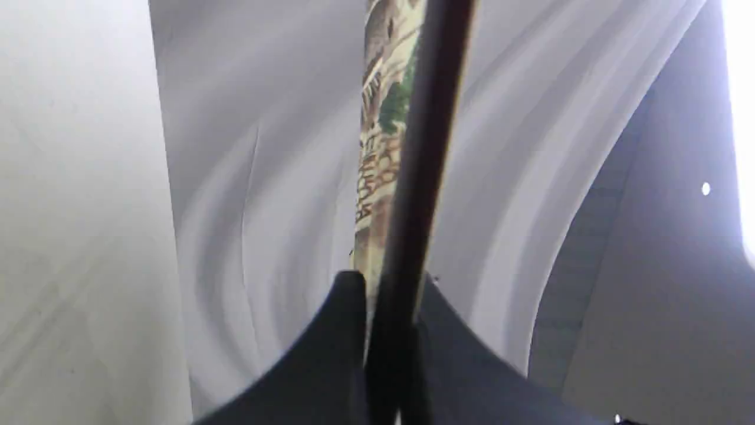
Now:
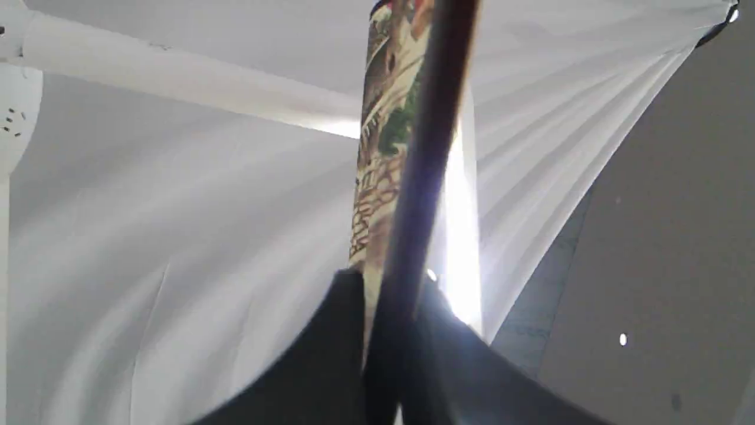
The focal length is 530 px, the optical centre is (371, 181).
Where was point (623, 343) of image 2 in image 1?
[706, 193]
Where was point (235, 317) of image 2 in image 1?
[329, 178]
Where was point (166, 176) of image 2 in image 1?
[244, 35]
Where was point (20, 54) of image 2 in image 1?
out of view
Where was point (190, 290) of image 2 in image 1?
[283, 154]
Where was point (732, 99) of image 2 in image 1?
out of view
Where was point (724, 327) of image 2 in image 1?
out of view
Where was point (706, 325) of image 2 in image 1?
out of view
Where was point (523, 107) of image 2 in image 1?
out of view
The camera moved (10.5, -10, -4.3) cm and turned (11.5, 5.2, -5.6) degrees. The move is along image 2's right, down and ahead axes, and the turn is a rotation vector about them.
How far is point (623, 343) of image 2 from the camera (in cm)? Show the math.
Same point in image 1: (706, 193)
Lens distortion: small
Corrected for the turn = (706, 193) rotated by (-11.5, -5.2, 5.6) degrees = (643, 328)
Shift in x = 643 - 623 = 20 px
Pixels from centre = 643 - 371 = 272 px
Depth = (focal length * move right - pixels from centre * move ahead) / shift = (530 * 10.5 - 272 * (-4.3)) / 20 = (5565 - (-1169.6)) / 20 = 6734.6 / 20 = 336.7 cm
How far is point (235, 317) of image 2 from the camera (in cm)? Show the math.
Same point in image 1: (329, 178)
Lens distortion: small
Corrected for the turn = (329, 178) rotated by (-11.5, -5.2, 5.6) degrees = (274, 280)
Shift in x = 274 - 235 = 39 px
Pixels from centre = 274 - 371 = -97 px
Depth = (focal length * move right - pixels from centre * move ahead) / shift = (530 * 10.5 - (-97) * (-4.3)) / 39 = (5565 - 417.1) / 39 = 5147.9 / 39 = 132.0 cm
